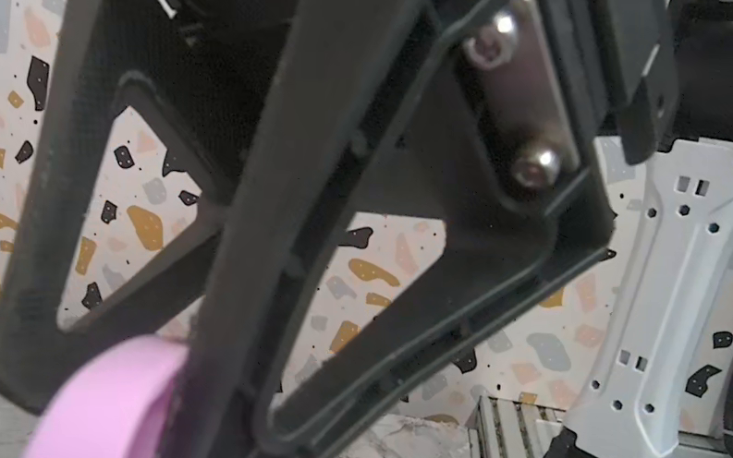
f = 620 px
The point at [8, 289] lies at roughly 109 millimeters from the camera.
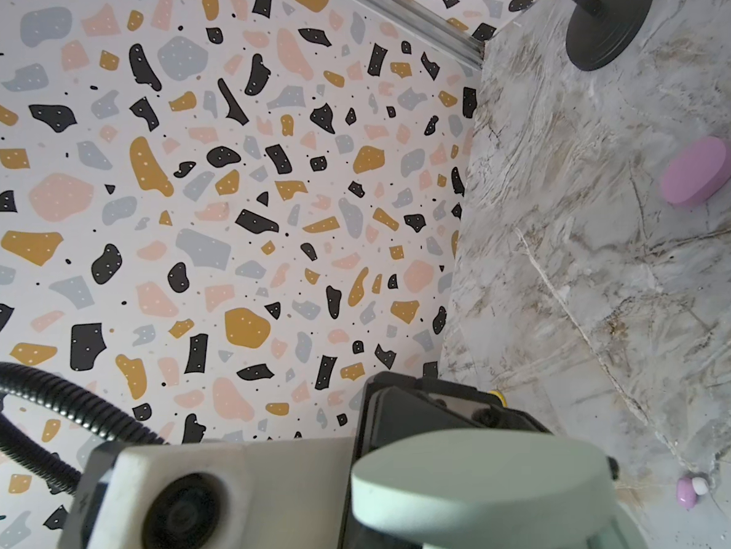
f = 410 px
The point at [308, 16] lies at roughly 695 millimeters from the camera.
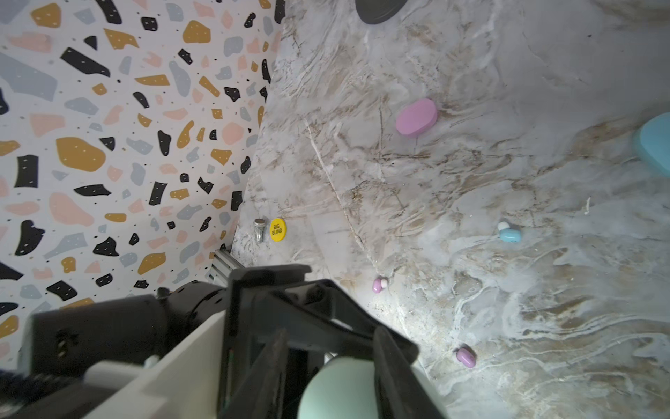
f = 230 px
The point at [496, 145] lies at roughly 309 millimeters from the camera.
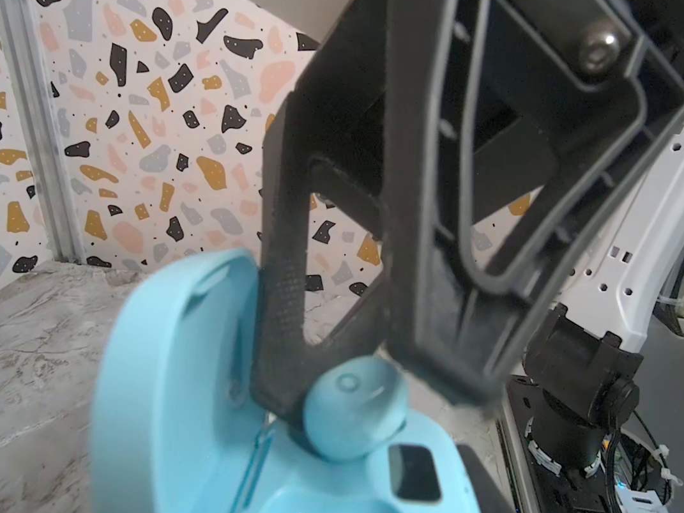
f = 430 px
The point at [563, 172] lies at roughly 84 millimeters from the camera.
